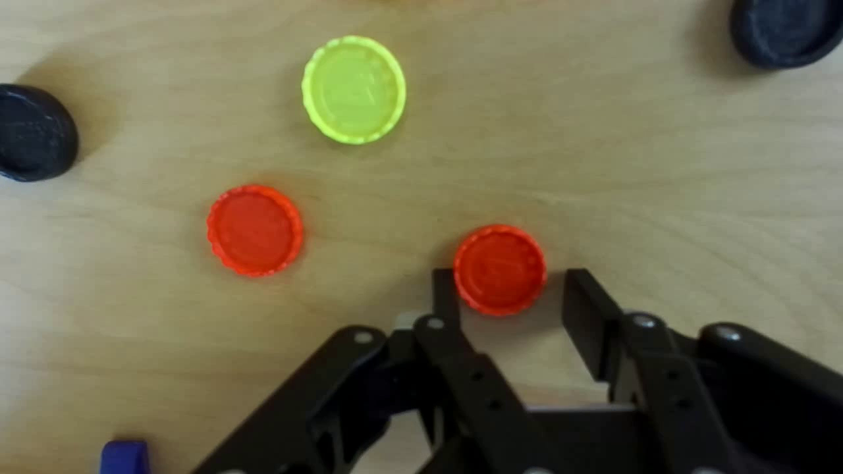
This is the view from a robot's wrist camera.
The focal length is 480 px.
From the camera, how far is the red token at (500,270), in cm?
Its depth is about 16.7 centimeters.
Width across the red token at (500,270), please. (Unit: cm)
Around 3.2 centimeters, I'd say.
